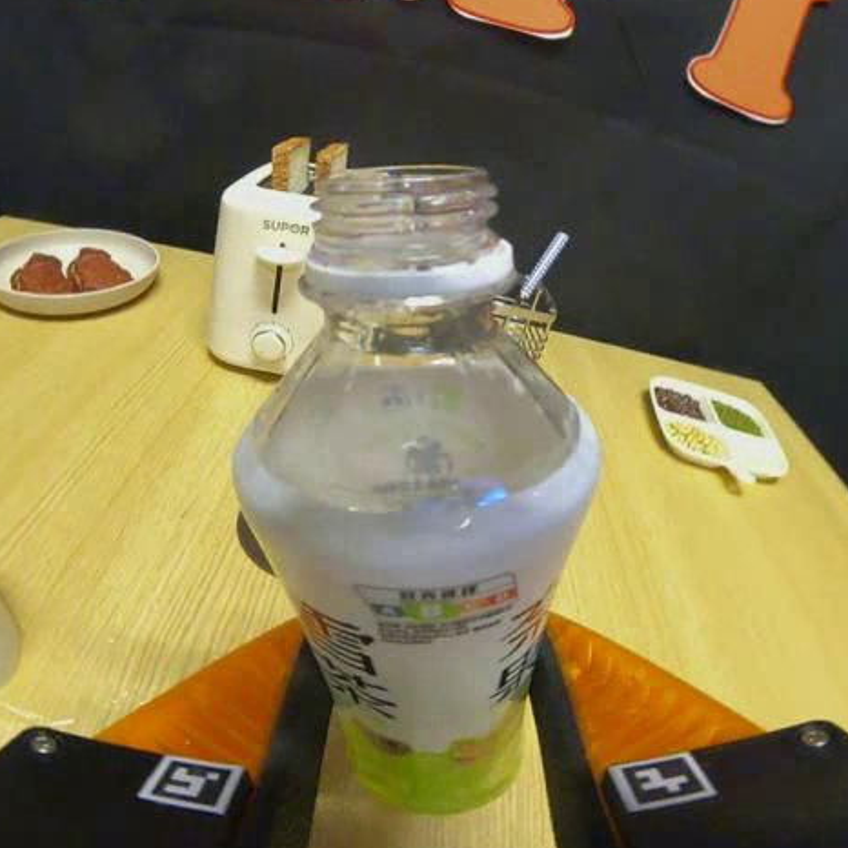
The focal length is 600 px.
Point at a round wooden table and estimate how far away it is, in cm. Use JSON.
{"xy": [53, 444], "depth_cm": 33.3}
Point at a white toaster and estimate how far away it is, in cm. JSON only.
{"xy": [261, 288], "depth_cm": 43.0}
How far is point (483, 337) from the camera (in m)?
0.089
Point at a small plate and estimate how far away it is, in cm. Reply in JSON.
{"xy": [71, 273], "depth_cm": 53.4}
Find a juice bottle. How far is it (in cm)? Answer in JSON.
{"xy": [417, 497], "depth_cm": 7.8}
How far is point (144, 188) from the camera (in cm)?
68.5
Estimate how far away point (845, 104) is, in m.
0.537
